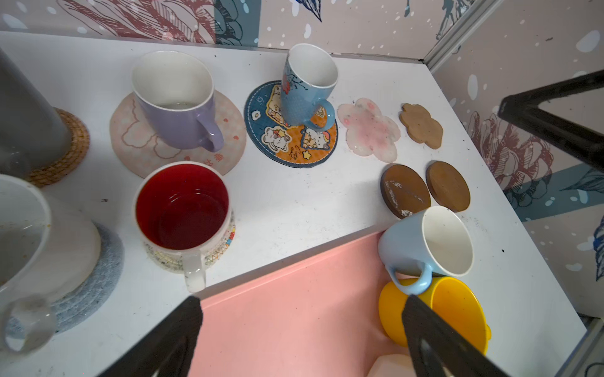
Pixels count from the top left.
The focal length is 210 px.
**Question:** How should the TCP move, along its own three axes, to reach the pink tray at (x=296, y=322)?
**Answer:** 0.5cm to the left, 18.0cm down, 10.3cm forward

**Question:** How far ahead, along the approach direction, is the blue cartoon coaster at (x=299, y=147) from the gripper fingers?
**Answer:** 30.1cm

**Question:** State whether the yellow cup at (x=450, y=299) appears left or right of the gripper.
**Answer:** right

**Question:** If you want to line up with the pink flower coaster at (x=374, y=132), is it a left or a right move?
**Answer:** right

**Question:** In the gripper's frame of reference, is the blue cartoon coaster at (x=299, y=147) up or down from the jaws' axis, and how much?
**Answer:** 2.7cm down

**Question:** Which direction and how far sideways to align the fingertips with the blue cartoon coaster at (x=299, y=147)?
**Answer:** 0.3cm to the left

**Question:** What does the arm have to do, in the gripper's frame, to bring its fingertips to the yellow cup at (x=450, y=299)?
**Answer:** 19.1cm to the right, 15.7cm down, 11.7cm forward

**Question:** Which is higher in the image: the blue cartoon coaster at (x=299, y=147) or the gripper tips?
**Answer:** the blue cartoon coaster at (x=299, y=147)

